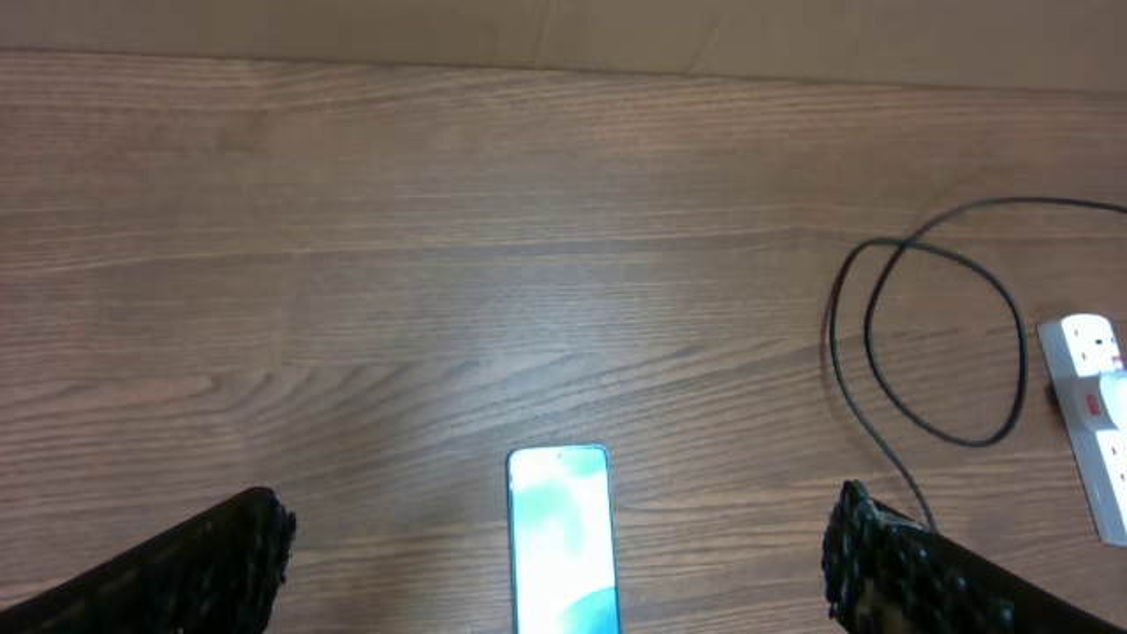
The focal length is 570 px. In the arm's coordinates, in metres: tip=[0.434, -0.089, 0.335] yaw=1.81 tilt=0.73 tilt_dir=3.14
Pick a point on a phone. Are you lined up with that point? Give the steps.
Phone: pixel (560, 522)
Where the gripper would land, going straight down: (461, 477)
Error right in the picture ≈ 0.074 m
Error up in the picture ≈ -0.031 m
Picture right, in the arm's axes = (cos(yaw), sin(yaw)) = (cos(1.81), sin(1.81)) = (-0.237, 0.972)
Picture up, in the arm's axes = (-sin(yaw), cos(yaw)) = (-0.972, -0.237)
Move = error right · picture right + error up · picture up = 0.074 · (-0.237, 0.972) + (-0.031) · (-0.972, -0.237) = (0.013, 0.079) m
New position = tip + move = (0.434, -0.089) + (0.013, 0.079) = (0.447, -0.010) m
Length of the move = √(0.013² + 0.079²) = 0.080 m
Lined up (within 0.02 m)? 0.080 ≥ 0.02, so no
